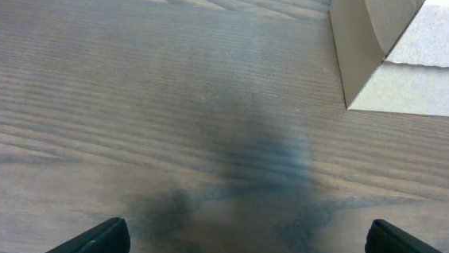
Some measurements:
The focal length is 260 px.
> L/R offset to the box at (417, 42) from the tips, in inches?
Probably 4.0 in right.
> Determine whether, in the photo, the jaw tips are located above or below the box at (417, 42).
The jaw tips appear below the box at (417, 42) in the photo.
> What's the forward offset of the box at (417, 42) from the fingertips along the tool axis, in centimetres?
Approx. 9.0 cm.
